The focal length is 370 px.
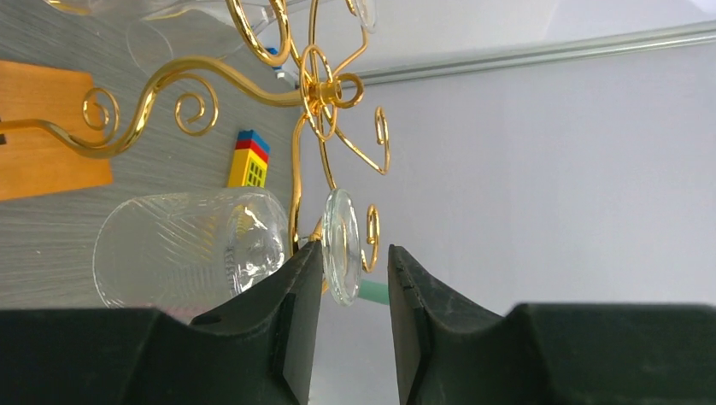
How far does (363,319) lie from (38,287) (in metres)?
0.652

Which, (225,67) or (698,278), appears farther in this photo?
(698,278)

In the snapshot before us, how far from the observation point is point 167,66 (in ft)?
0.809

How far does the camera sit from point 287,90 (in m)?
0.895

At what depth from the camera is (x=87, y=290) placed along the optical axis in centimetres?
40.0

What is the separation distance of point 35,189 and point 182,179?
210 mm

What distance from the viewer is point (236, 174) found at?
0.651 metres

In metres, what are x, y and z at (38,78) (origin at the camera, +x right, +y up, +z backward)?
(-0.301, 0.117, -0.345)

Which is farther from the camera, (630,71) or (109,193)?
(630,71)

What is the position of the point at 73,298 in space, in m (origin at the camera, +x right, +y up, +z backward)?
(-0.299, -0.101, -0.384)

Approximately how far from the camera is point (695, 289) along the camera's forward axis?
0.712 meters

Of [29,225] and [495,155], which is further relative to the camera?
[495,155]

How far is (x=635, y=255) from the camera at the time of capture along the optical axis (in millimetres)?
746

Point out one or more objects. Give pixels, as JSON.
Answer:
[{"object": "wine glass rack", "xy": [318, 87]}]

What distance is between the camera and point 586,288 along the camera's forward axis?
764 millimetres

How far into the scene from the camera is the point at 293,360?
8.5cm

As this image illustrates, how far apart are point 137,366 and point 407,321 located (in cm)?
6.3

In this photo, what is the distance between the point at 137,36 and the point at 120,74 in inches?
2.62
